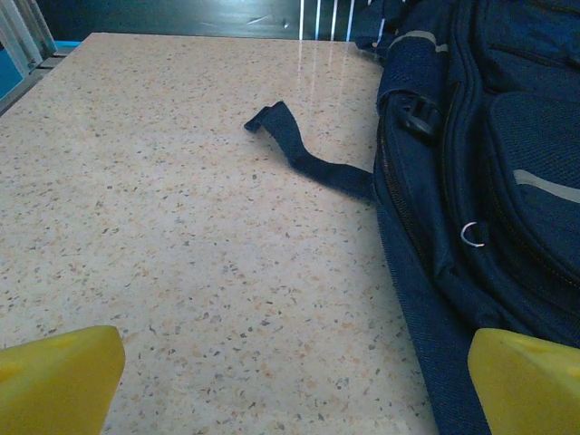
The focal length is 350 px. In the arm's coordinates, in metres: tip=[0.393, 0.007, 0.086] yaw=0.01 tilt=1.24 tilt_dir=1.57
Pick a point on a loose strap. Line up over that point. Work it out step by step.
Loose strap: at (299, 149)
Where the gripper would land: (287, 422)
Offset right in the picture ≈ 0.006 m
Offset up in the picture ≈ 0.177 m
Picture right, in the arm's axes = (cos(yaw), sin(yaw)) = (cos(0.01), sin(0.01)) = (1.000, 0.010)
Picture up, in the arm's axes = (-sin(yaw), cos(yaw)) = (-0.010, 1.000)
Move = offset right * picture right + offset up * picture up = 0.006 * (1.000, 0.010) + 0.177 * (-0.010, 1.000) = (0.004, 0.177) m
Goal = tip + move = (0.393, 0.007) + (0.004, 0.177) = (0.397, 0.184) m
Distance to move = sqrt(0.004^2 + 0.177^2) = 0.177 m
Lined up already (within 0.02 m)? 0.177 >= 0.02, so no
